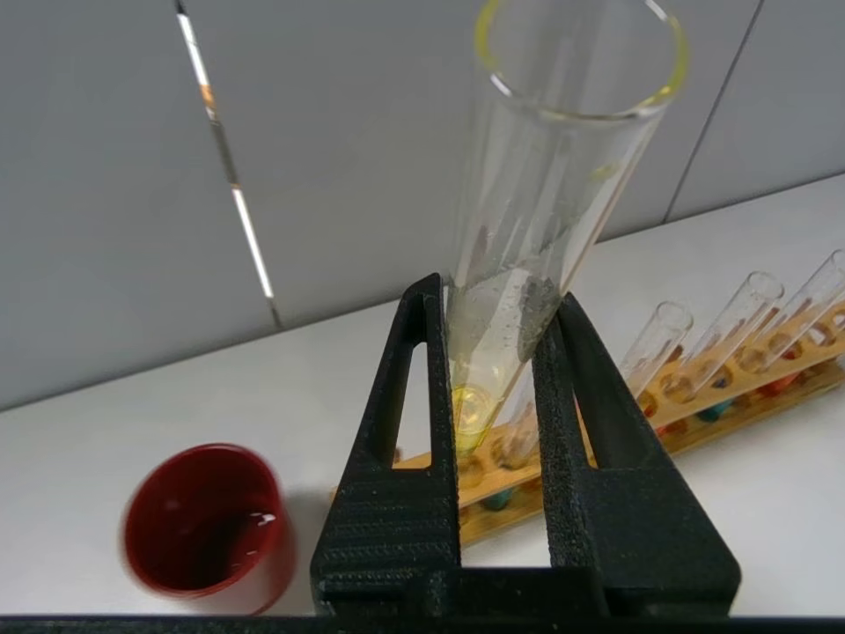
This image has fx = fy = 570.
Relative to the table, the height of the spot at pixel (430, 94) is 19.0cm.
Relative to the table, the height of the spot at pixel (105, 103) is 22.0cm.
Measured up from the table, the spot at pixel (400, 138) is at 16.2cm.
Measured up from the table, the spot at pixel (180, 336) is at 2.2cm.
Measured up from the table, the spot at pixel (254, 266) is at 7.6cm.
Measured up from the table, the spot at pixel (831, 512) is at 0.0cm.
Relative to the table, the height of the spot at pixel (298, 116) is 19.2cm.
